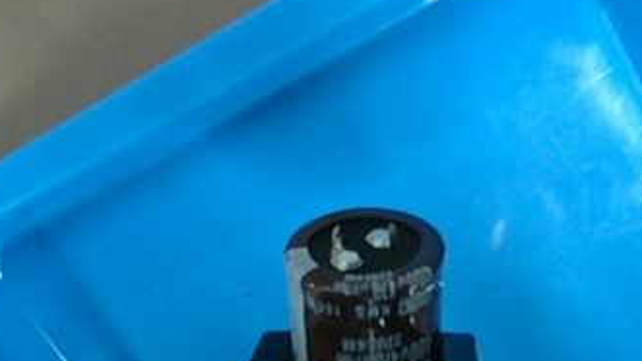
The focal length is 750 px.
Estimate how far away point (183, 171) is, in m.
0.237
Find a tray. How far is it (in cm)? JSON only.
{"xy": [516, 72], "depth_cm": 22.1}
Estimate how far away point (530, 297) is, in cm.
24.3
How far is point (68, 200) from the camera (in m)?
0.234
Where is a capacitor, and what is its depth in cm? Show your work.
Location: (365, 264)
Edge pixels: (293, 346), (435, 346)
Span in pixels = 435 - 293 = 142 px
True span ≈ 2.7 cm
Distance from the camera = focal length · true span / span in pixels = 750 · 2.7 / 142 = 14.3 cm
